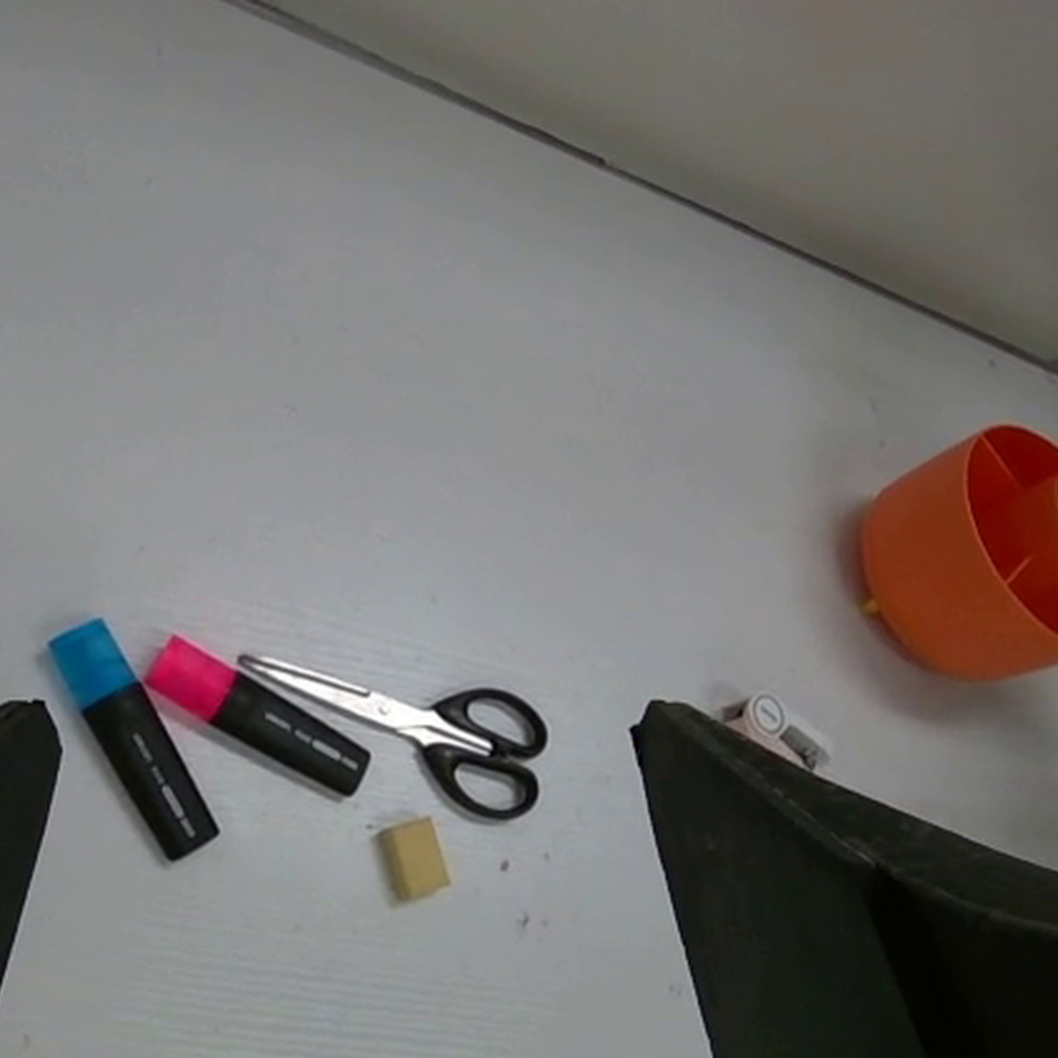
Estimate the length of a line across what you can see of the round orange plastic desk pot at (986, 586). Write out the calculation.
Actual span ~ 13.8 cm
Edges: (941, 452), (1047, 665)
Span in pixels = sqrt((1047 - 941)**2 + (665 - 452)**2) = 238 px
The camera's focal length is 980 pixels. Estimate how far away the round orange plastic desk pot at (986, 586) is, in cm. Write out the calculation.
Depth = focal length * actual span / span in pixels = 980 * 13.8 / 238 = 56.8 cm
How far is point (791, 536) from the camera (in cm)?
62.7
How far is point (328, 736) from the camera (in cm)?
43.3
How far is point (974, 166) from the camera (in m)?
0.692
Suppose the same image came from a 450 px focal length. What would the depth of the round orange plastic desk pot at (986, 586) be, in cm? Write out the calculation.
Depth = focal length * actual span / span in pixels = 450 * 13.8 / 238 = 26.1 cm
